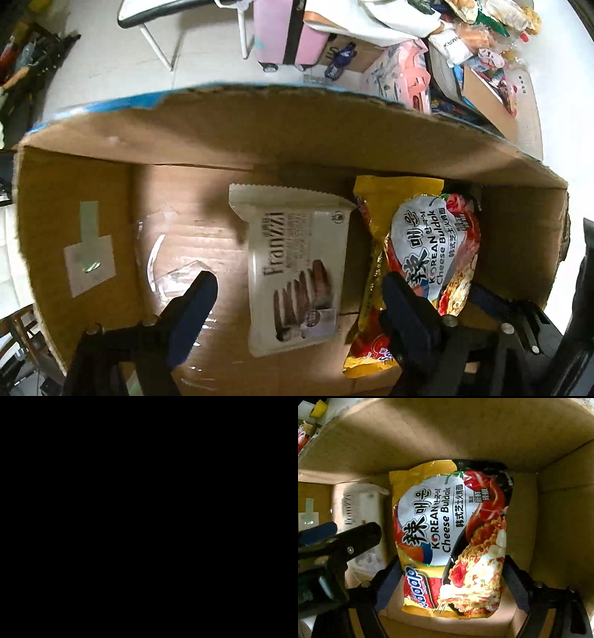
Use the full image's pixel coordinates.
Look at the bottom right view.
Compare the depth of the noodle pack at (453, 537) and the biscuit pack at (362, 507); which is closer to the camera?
The noodle pack
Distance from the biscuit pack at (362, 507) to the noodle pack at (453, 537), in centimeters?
10.0 cm
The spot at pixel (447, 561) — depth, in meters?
0.096 m
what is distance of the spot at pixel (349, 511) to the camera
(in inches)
4.9 in
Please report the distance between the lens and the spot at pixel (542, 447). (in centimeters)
5.9 cm
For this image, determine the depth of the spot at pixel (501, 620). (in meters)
0.134 m
